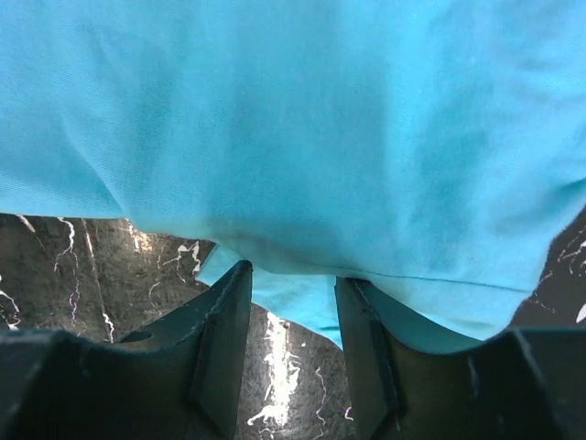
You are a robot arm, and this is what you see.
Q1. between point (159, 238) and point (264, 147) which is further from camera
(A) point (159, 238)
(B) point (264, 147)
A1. A

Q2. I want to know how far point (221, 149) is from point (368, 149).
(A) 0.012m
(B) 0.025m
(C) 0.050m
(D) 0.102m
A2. C

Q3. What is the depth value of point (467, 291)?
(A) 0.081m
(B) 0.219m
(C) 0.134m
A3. C

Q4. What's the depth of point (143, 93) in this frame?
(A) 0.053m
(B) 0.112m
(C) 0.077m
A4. B

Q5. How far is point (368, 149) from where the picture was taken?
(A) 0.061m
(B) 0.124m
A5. B

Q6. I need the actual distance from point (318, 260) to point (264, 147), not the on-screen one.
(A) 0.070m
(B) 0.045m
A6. B

